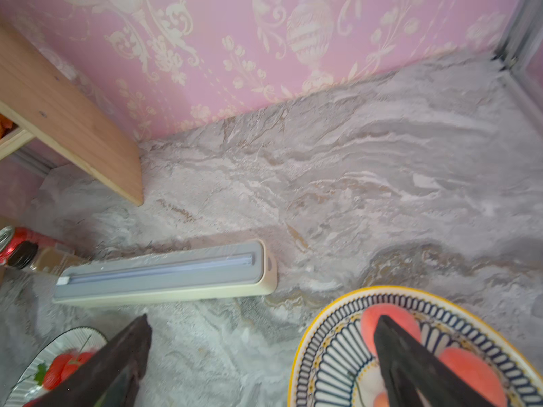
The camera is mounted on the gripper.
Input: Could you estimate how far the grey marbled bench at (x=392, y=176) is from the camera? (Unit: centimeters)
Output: Approx. 34.4 centimeters
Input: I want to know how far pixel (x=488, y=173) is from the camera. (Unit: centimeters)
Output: Approx. 30.7 centimeters
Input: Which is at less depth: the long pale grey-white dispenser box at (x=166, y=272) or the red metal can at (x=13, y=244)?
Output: The long pale grey-white dispenser box
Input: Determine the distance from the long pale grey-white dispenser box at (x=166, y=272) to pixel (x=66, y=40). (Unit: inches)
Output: Approx. 18.5 inches
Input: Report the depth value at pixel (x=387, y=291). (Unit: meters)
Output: Approx. 0.246 meters
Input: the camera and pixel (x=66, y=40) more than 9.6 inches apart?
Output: Yes
